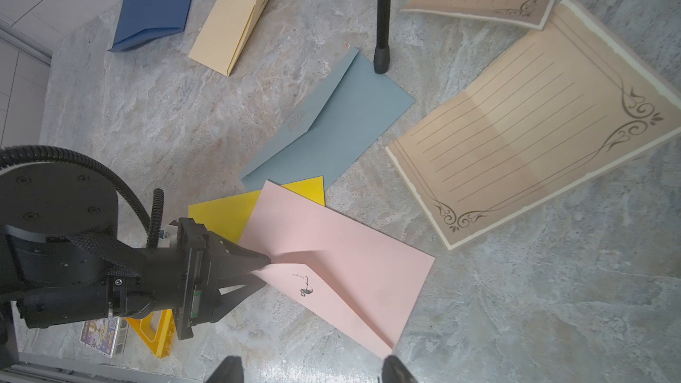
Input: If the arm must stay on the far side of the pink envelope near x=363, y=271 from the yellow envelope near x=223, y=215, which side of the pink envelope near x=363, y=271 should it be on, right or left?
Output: right
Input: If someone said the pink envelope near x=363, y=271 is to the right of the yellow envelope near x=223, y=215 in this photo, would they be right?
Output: yes
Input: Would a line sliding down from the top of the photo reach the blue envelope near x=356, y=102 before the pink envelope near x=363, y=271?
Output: yes
